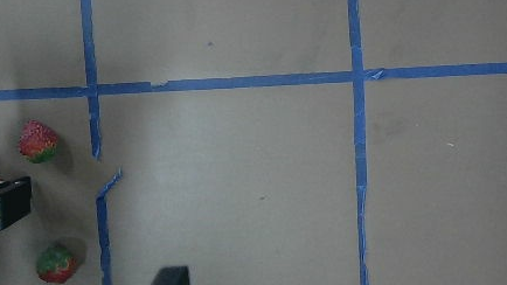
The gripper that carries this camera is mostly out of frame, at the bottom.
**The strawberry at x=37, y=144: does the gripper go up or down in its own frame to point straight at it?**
down

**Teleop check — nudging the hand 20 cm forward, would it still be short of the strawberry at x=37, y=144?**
yes

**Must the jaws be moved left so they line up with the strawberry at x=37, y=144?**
yes

